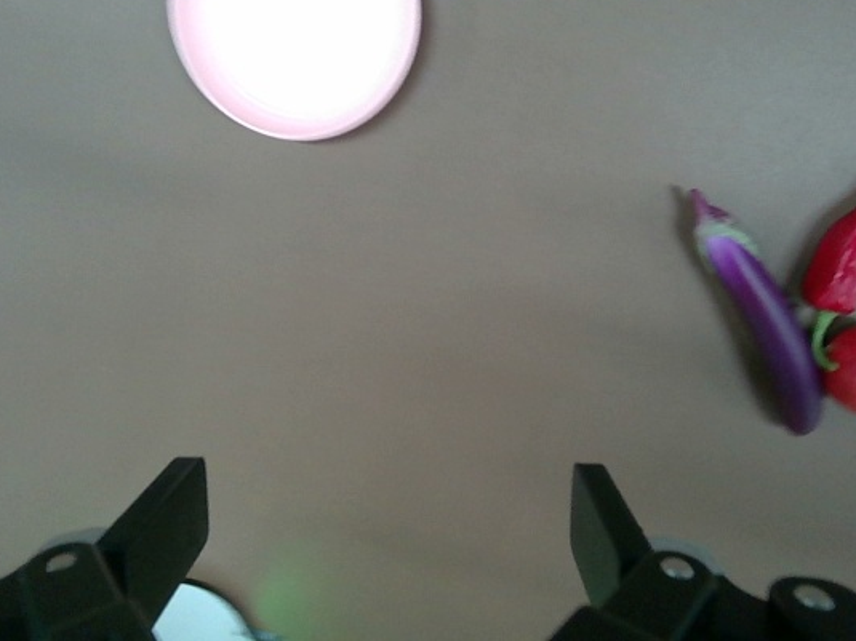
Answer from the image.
Which way does the purple eggplant travel if it's shoved inward, toward the photo's middle, right or left?
=> left
Turned upside down by a half turn, would the image show the purple eggplant in its right half?
=> no
